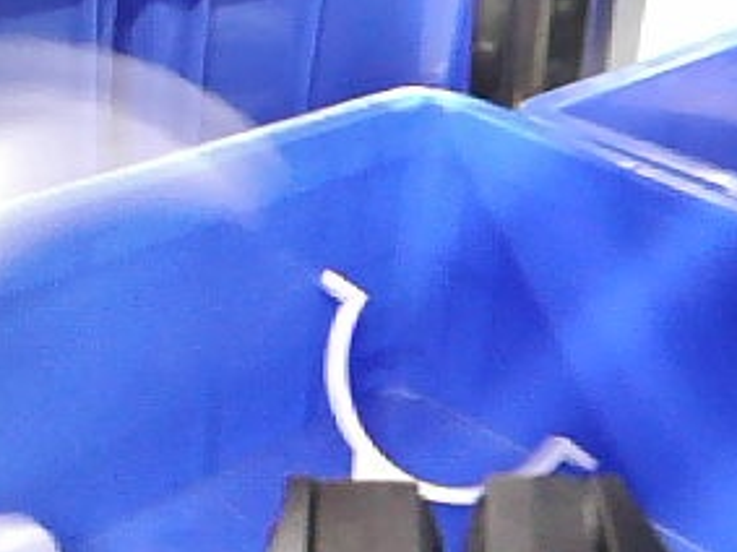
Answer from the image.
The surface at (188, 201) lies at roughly 500mm from the camera.
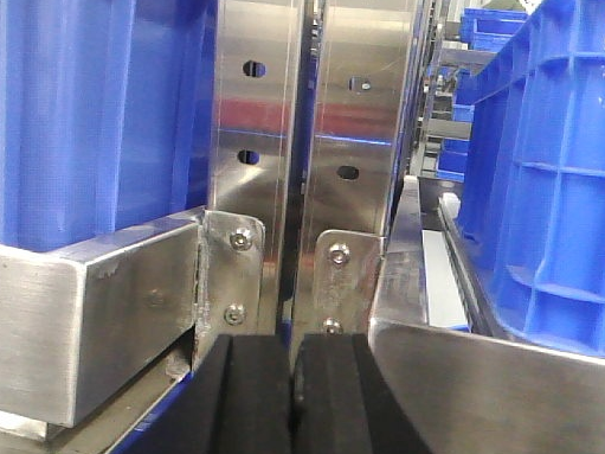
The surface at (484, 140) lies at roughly 526mm from the camera.
